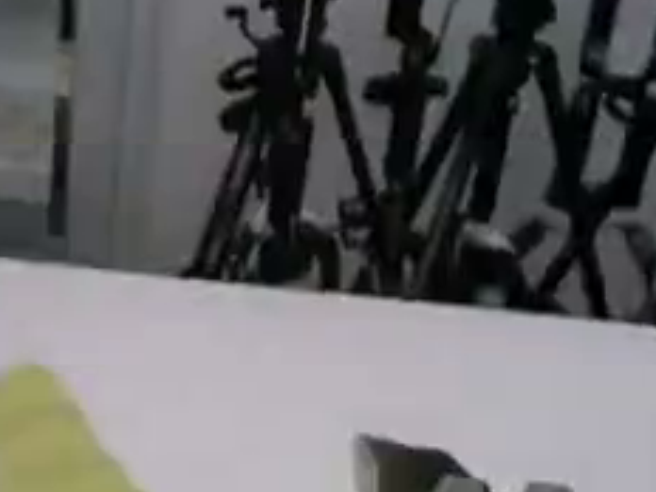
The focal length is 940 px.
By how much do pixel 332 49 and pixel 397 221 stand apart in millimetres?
230

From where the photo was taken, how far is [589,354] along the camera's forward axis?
614 millimetres

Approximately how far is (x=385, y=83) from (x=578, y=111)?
31.4 centimetres

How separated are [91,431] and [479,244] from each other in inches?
36.02

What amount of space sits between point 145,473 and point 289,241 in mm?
711

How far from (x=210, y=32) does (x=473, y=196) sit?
51.8cm

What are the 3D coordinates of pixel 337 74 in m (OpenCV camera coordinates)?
(0.008, -0.213, 1.201)

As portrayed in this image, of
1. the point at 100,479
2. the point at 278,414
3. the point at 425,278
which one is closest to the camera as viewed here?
the point at 100,479

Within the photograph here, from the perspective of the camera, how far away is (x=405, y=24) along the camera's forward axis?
1157 millimetres

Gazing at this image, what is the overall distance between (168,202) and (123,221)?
0.084m

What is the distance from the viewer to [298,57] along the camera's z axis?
1.033 m

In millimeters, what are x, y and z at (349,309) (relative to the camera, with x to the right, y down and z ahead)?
(11, 41, 621)

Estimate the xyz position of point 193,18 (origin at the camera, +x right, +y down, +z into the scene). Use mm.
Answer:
(-218, -365, 1501)

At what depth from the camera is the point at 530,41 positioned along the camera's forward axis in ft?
4.008

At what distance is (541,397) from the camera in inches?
21.53

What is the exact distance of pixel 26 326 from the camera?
0.525m

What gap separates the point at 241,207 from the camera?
3.861 ft

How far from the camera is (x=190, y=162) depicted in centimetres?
154.6

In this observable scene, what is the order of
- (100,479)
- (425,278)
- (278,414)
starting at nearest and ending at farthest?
1. (100,479)
2. (278,414)
3. (425,278)

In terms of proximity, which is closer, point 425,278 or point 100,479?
point 100,479

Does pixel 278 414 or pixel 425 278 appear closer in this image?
pixel 278 414

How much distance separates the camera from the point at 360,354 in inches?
22.14
